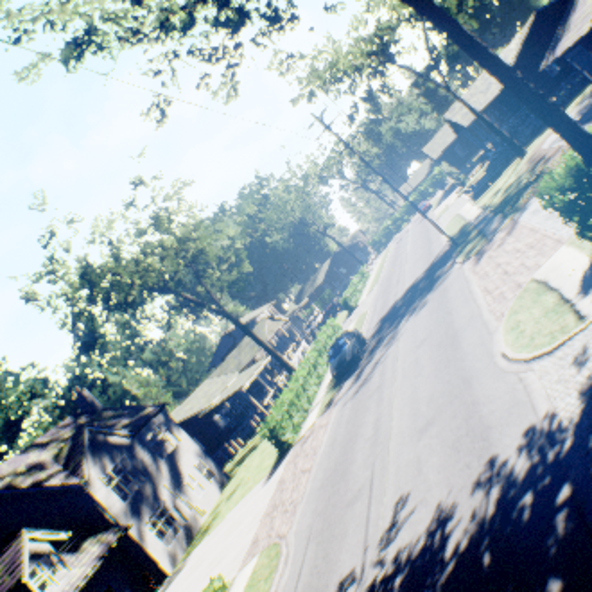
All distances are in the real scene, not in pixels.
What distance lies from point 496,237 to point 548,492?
18939 mm

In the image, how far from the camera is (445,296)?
26.4 meters

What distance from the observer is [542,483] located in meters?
9.44

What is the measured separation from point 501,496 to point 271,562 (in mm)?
10540

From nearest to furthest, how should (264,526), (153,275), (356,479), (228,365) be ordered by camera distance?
(356,479)
(264,526)
(153,275)
(228,365)

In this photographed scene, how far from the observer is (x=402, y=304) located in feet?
118

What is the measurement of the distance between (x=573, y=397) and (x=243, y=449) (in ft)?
140

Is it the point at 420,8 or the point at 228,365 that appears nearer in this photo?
the point at 420,8

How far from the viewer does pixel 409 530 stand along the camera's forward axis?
12411 mm

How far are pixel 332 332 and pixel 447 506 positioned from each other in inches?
1497

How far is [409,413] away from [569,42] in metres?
22.0

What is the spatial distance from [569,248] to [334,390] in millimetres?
18715

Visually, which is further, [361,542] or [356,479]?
[356,479]

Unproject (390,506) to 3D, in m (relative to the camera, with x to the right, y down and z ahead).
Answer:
(2.23, 4.72, 14.20)

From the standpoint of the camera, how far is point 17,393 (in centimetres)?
7503

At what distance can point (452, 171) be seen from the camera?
59.6 meters

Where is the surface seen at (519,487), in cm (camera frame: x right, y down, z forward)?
(372, 305, 996)

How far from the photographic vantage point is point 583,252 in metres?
14.9

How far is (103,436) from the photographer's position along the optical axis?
37.6 m

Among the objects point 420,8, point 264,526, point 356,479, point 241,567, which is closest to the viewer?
point 420,8

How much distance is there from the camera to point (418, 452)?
15.1 metres

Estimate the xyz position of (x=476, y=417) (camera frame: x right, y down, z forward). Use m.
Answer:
(4.15, 2.65, 13.55)

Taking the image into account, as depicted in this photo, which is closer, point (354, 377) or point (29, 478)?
point (354, 377)
